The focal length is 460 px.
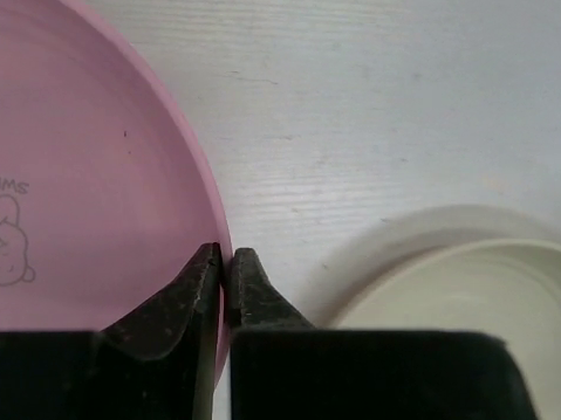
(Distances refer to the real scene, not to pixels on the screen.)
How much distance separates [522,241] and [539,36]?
96mm

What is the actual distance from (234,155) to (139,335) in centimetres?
13.6

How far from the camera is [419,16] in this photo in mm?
206

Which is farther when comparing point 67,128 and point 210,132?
point 210,132

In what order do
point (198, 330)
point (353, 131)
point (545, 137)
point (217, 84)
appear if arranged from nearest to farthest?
point (198, 330), point (217, 84), point (353, 131), point (545, 137)

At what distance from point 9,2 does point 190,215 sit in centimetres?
9.9

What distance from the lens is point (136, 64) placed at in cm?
16.8

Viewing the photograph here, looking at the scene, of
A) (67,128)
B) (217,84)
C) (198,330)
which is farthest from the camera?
(217,84)

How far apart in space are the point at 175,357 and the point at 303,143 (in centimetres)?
15.9

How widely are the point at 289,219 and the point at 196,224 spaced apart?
0.185ft

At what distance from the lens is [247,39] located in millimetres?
191

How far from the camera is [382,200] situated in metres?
0.23

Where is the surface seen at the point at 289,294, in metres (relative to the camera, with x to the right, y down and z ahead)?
(0.004, 0.042, 0.231)

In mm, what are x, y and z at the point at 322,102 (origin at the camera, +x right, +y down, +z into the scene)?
(19, -48, 207)

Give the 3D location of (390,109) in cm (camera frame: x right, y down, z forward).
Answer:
(5.0, -4.6, 21.6)

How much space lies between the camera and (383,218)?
0.23m

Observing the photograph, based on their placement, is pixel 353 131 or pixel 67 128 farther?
pixel 353 131

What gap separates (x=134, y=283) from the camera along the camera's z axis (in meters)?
0.18

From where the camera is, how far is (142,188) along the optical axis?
0.17 meters

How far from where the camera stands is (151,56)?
18.5cm

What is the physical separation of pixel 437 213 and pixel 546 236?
0.07 meters

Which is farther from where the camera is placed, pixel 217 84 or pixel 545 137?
pixel 545 137

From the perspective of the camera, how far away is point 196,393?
3.20 inches
